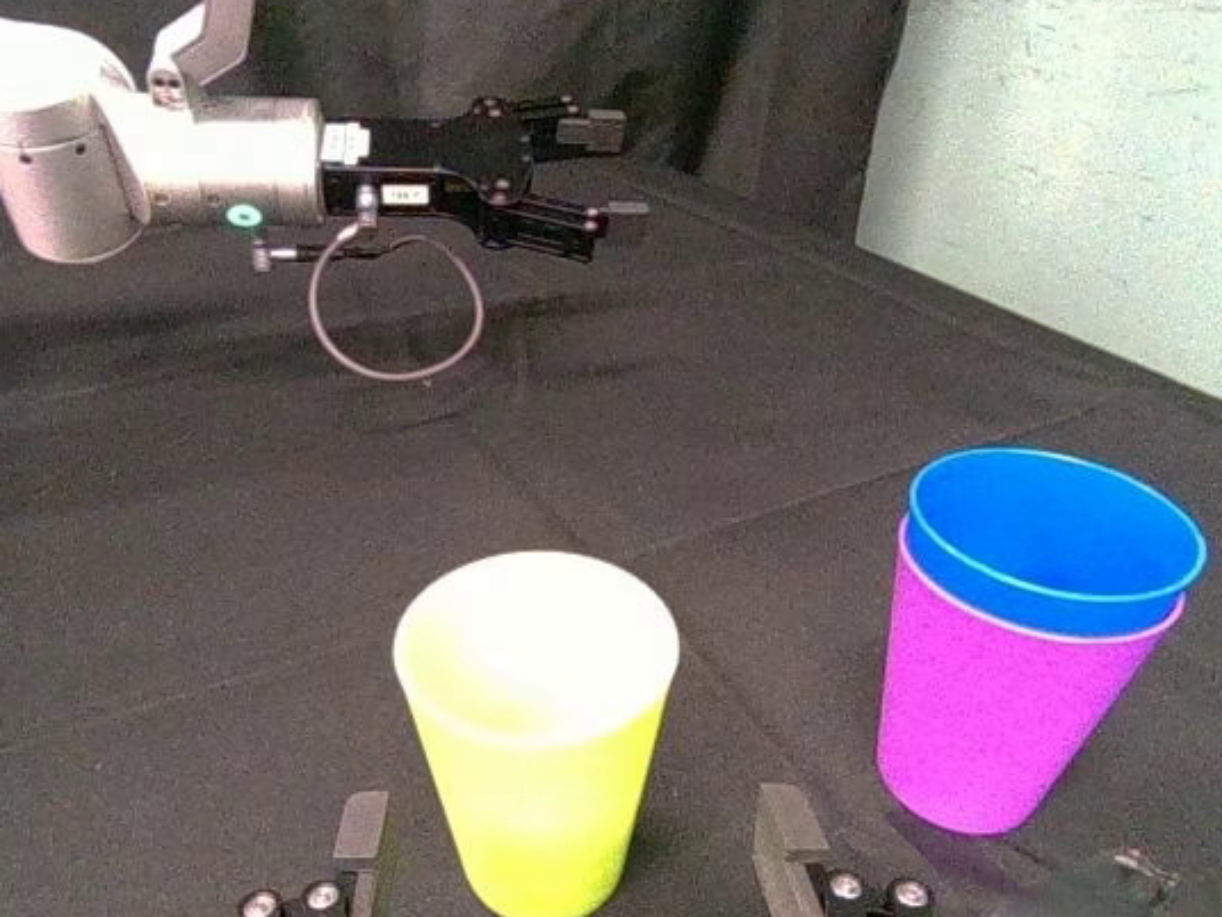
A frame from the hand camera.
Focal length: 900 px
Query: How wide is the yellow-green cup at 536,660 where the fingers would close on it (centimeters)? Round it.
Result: 6 centimeters wide.
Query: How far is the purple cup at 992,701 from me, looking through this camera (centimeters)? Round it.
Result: Roughly 21 centimeters.
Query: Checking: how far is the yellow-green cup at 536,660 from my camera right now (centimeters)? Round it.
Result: Close to 24 centimeters.
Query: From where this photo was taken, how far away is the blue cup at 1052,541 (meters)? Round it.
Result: 0.25 meters or so.
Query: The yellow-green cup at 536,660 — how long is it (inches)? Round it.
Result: That's around 4 inches.
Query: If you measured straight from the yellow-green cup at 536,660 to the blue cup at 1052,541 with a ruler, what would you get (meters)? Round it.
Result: Looks like 0.15 meters.
